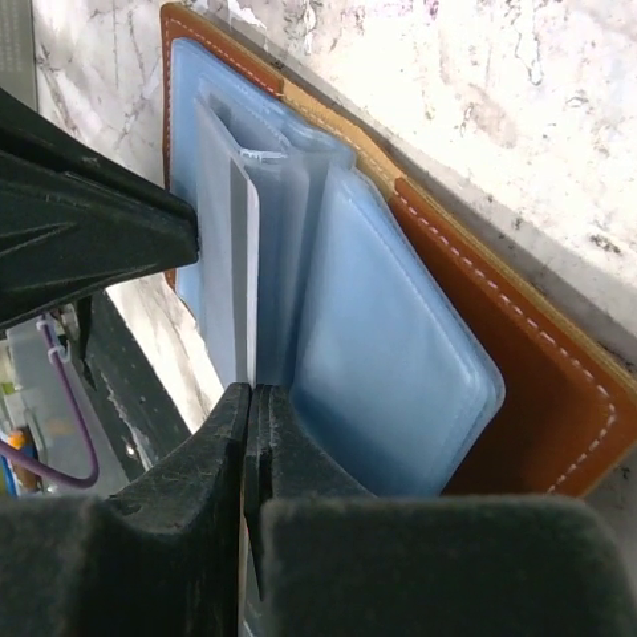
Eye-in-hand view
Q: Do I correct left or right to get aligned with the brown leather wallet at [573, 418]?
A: right
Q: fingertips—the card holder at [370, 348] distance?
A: about 46 millimetres
